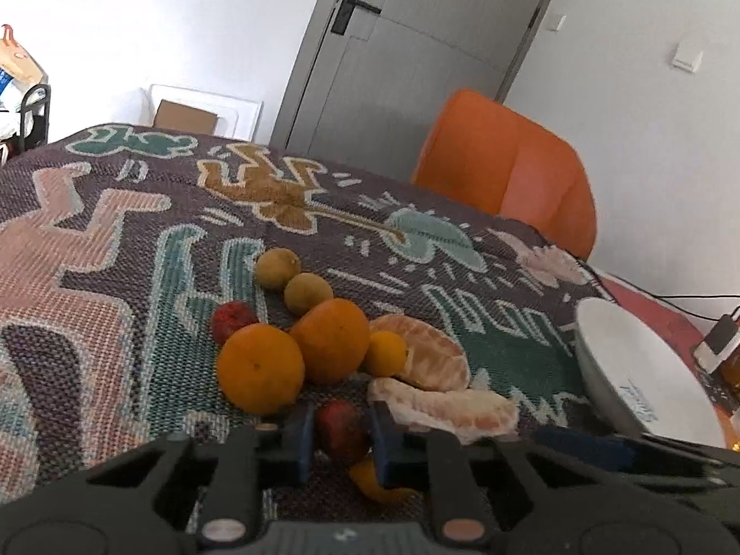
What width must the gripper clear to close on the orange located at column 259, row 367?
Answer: 38 mm
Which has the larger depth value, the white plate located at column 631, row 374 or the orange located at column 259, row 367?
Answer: the white plate
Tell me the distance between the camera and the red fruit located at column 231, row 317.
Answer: 192 mm
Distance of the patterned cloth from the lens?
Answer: 181 mm
